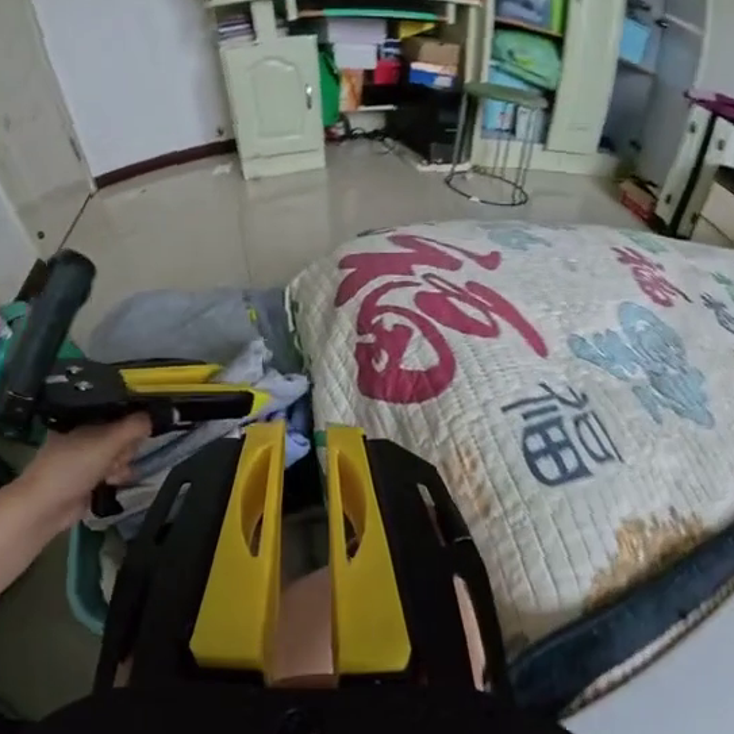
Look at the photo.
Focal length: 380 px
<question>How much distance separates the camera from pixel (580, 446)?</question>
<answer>About 233 millimeters.</answer>
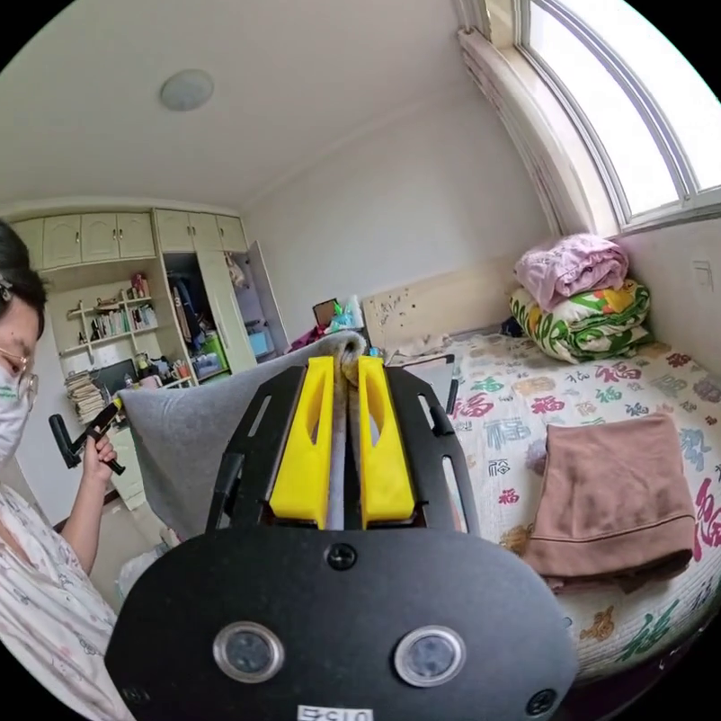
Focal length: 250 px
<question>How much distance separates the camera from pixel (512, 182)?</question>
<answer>About 1763 millimeters.</answer>
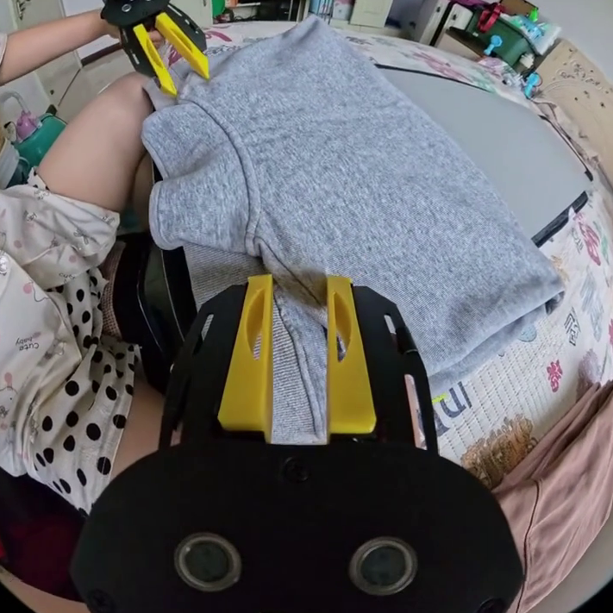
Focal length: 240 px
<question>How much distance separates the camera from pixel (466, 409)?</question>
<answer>About 223 millimeters.</answer>
